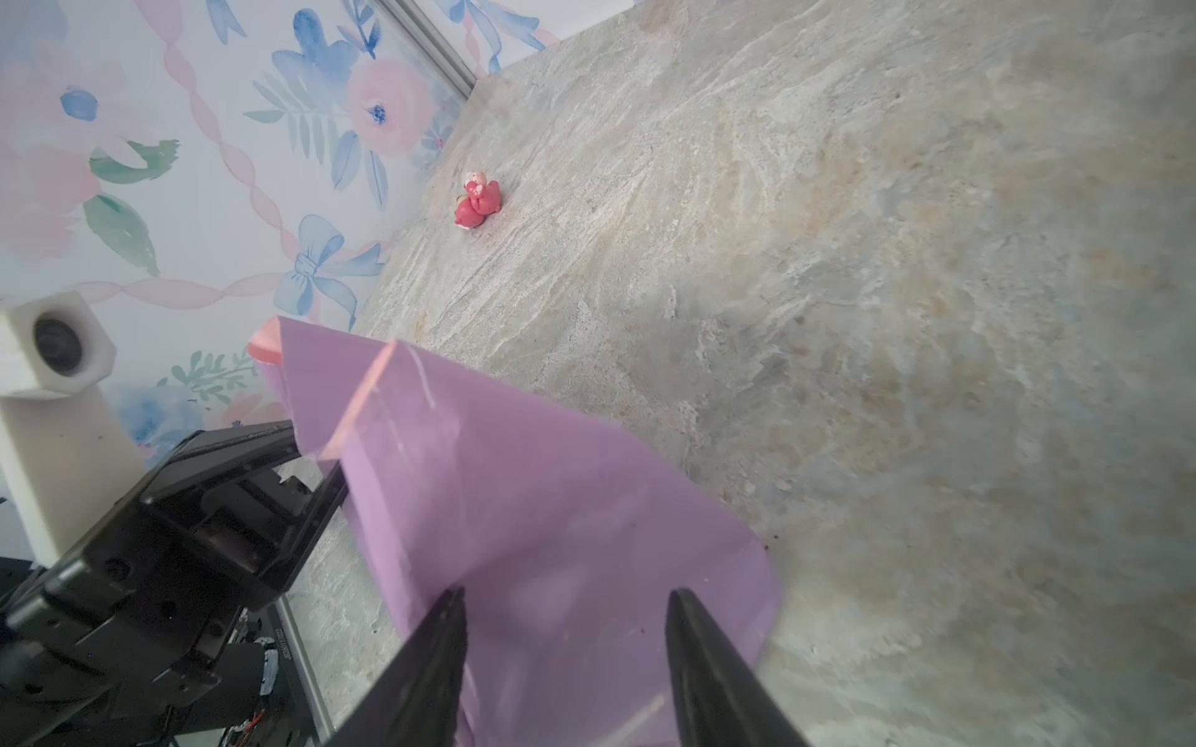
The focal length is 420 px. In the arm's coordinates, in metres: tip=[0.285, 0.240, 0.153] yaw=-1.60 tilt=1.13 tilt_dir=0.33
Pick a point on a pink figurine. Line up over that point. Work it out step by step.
Pink figurine: at (478, 203)
Where the gripper would land: (736, 625)
Error right in the image: about -0.192 m
Error up in the image: about 0.382 m
Image right, in the arm's axes = (cos(yaw), sin(yaw)) = (cos(-1.60), sin(-1.60)) = (-0.029, -1.000)
Image up, in the arm's axes = (-sin(yaw), cos(yaw)) = (1.000, -0.029)
Move = error right * image right + error up * image up = -0.192 * (-0.029, -1.000) + 0.382 * (1.000, -0.029) = (0.388, 0.181) m
Goal = tip + move = (0.285, 0.240) + (0.388, 0.181) = (0.673, 0.421) m
Distance to move = sqrt(0.388^2 + 0.181^2) = 0.428 m
Lined up before the move (within 0.02 m)? 0.428 >= 0.02, so no
